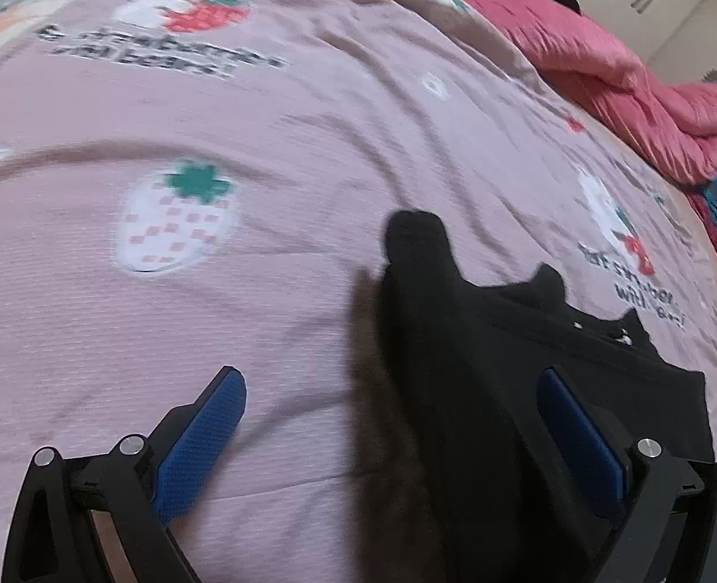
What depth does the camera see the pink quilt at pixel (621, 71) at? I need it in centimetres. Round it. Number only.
58
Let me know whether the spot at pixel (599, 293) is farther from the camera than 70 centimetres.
no
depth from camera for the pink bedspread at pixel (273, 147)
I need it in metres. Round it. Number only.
0.21
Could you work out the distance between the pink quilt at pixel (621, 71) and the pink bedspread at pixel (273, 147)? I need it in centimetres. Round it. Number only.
91
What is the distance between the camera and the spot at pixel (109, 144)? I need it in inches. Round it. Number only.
6
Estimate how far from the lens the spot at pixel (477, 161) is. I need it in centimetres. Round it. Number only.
29
